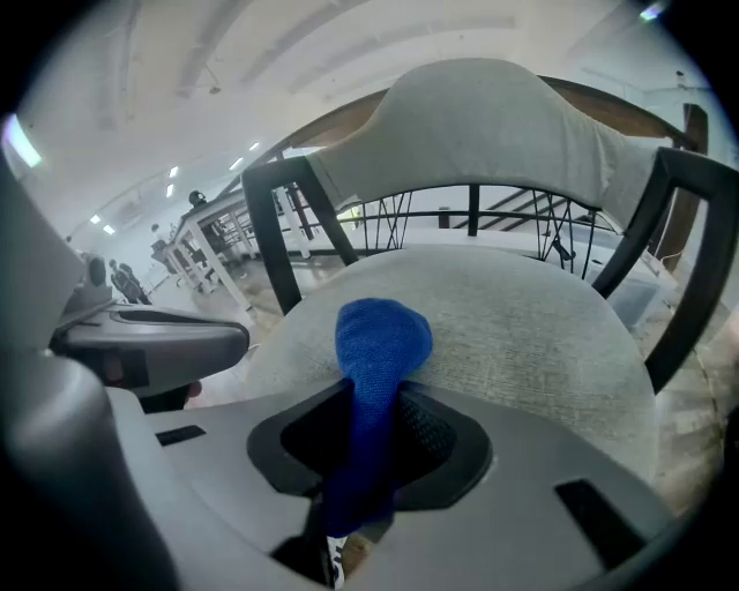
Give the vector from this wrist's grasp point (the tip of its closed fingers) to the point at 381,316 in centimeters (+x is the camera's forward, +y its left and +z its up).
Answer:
(0.9, -1.4, 3.9)

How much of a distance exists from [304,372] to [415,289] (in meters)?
0.149

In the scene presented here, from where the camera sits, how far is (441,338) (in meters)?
0.141

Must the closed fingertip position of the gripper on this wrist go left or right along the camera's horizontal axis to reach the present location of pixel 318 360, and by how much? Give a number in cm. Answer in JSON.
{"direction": "left", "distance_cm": 4.1}

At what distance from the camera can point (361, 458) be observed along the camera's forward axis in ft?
0.249

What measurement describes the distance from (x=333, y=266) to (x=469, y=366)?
1298mm

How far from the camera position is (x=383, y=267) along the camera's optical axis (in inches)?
10.59

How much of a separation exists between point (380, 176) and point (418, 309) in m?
0.269

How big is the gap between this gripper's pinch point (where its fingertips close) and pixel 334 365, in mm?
44

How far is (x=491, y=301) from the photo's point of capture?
160mm

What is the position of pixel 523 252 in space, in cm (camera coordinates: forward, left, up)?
(77.5, -84.3, 24.2)

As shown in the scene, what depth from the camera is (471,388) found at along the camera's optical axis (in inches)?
4.01

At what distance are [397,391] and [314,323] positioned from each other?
0.135 m

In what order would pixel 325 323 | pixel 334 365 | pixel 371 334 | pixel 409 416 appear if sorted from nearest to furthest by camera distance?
pixel 409 416, pixel 371 334, pixel 334 365, pixel 325 323

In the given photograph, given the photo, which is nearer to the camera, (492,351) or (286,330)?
(492,351)

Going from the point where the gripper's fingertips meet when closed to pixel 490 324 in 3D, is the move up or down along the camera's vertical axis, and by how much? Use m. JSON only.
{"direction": "up", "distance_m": 0.027}

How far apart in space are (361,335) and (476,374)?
0.087m

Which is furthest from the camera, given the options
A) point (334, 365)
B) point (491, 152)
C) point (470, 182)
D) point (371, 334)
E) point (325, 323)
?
point (470, 182)

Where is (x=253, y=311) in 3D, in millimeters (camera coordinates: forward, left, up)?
(1122, 845, -110)

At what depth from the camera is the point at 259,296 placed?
1.270 meters

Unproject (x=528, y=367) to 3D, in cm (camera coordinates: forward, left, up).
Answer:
(9.8, -11.6, -5.3)

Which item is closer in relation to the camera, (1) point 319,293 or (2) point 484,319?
(2) point 484,319

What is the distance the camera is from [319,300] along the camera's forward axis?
0.234m

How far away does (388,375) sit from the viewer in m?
0.092

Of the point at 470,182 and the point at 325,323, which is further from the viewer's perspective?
the point at 470,182

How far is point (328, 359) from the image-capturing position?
0.490 ft

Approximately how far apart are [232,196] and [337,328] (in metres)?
1.330
